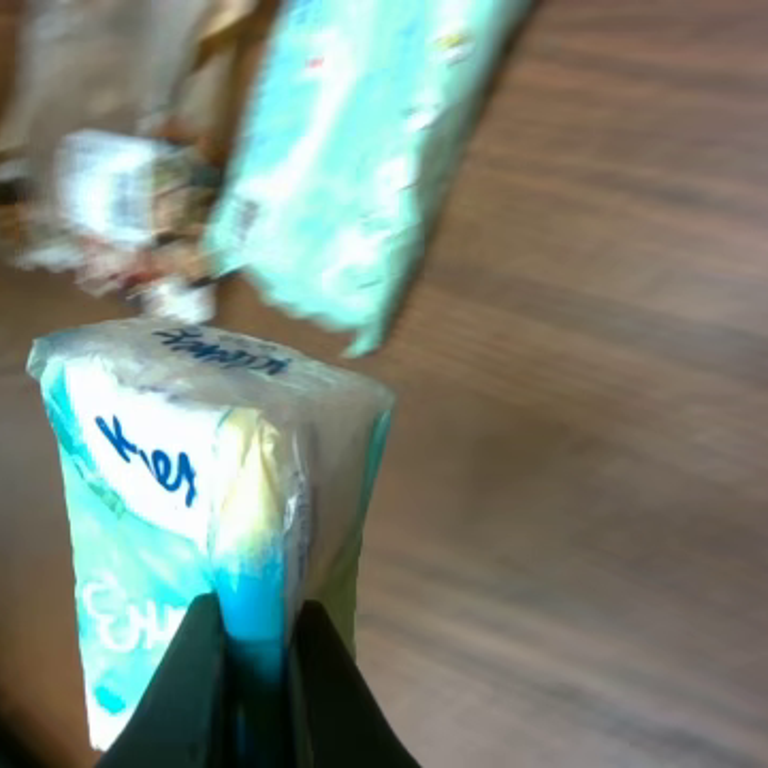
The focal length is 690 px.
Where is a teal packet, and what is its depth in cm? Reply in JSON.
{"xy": [380, 65], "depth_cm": 21.1}
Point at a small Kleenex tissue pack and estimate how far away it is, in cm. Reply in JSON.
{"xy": [218, 434], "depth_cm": 8.2}
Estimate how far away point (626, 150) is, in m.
0.195
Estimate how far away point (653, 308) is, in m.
0.192
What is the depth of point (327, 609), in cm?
9.6
